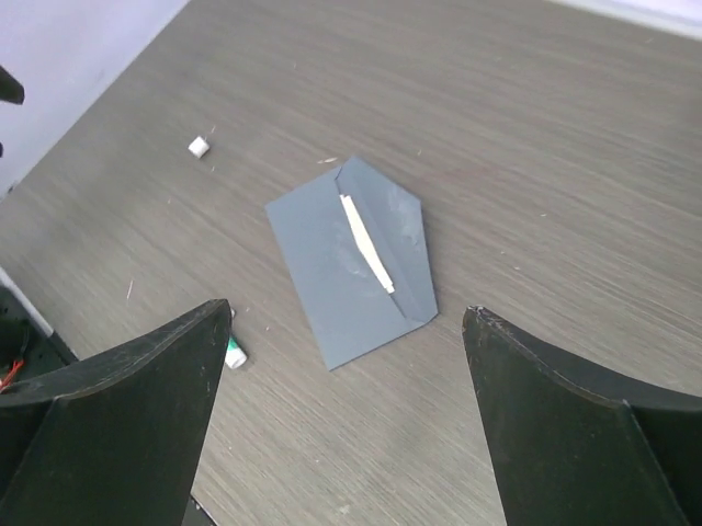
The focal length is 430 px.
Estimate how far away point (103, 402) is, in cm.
7.6
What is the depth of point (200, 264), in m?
0.52
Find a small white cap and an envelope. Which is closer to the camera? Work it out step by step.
Small white cap: at (199, 147), depth ~ 57.4 cm
Envelope: at (359, 307), depth ~ 44.7 cm
Compare the depths: 44.7 < 57.4
Answer: envelope
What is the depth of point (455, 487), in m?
0.37
